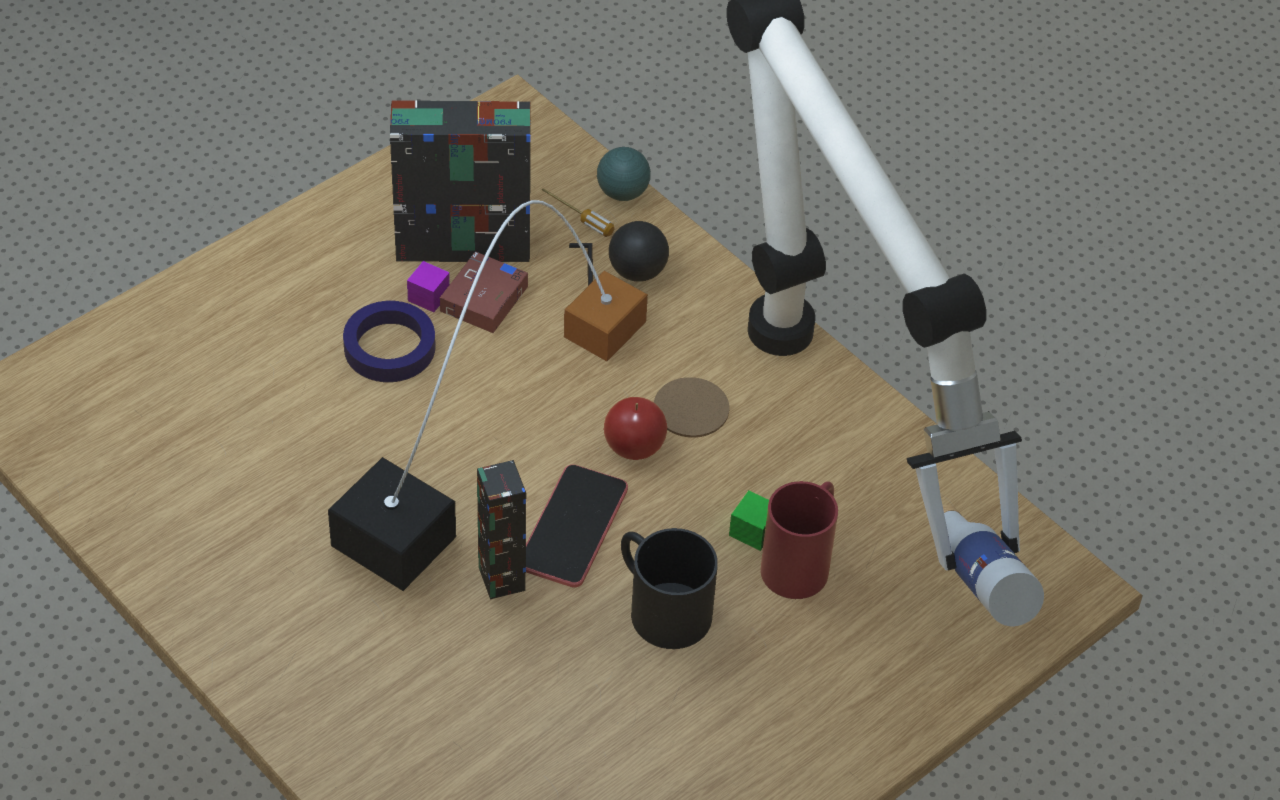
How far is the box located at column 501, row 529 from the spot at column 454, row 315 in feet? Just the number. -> 1.4
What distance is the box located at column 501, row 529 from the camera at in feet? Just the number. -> 9.0
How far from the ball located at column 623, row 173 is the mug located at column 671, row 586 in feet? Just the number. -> 1.9
